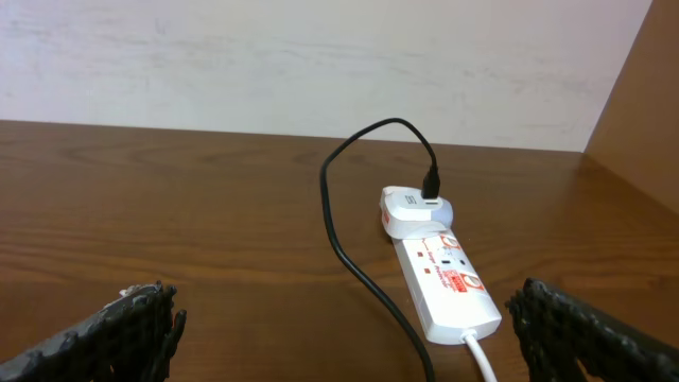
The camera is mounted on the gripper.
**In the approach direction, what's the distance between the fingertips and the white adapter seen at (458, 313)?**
Approx. 13.7cm

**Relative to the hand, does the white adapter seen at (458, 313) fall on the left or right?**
Right

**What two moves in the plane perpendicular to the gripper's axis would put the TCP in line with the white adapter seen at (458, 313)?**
Right by 9.7cm, down by 13.3cm

